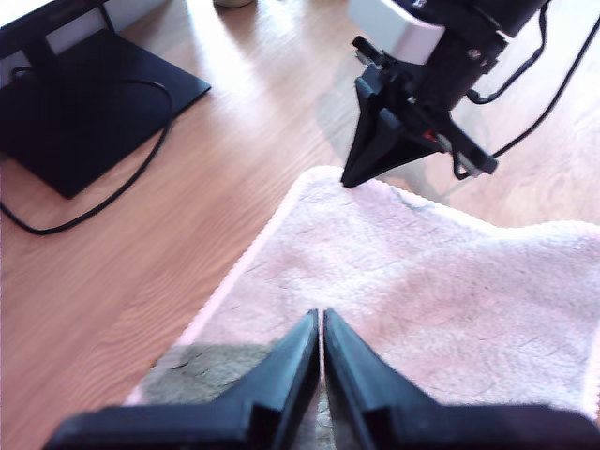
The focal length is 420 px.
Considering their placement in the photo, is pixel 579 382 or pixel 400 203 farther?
pixel 400 203

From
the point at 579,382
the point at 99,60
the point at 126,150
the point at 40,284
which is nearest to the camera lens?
the point at 579,382

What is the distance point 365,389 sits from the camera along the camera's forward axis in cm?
8.4

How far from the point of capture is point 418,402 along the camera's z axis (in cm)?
7.7

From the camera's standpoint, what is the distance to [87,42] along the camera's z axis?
1.562 feet

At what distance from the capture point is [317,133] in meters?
0.407

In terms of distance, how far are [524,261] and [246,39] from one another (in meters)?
0.378

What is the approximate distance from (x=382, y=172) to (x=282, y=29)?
0.850 ft

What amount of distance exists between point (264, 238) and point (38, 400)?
0.610 ft

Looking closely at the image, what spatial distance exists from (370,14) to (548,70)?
1.014 feet

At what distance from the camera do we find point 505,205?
1.168ft

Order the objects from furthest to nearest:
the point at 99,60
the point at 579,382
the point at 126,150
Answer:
the point at 99,60 → the point at 126,150 → the point at 579,382

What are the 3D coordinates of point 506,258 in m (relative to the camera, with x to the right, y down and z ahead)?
(0.154, 0.022, 0.328)

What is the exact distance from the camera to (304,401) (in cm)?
9.7

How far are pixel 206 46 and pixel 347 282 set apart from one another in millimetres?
334

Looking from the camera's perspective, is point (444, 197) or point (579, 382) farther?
point (444, 197)

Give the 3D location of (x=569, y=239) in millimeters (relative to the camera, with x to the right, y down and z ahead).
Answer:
(207, 7, 336)

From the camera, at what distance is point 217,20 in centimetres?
51.6

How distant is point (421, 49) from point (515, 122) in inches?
7.67

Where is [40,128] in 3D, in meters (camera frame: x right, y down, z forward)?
(-0.250, -0.095, 0.401)

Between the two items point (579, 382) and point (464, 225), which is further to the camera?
point (464, 225)

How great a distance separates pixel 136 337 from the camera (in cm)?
29.7

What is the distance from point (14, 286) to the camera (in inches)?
12.61
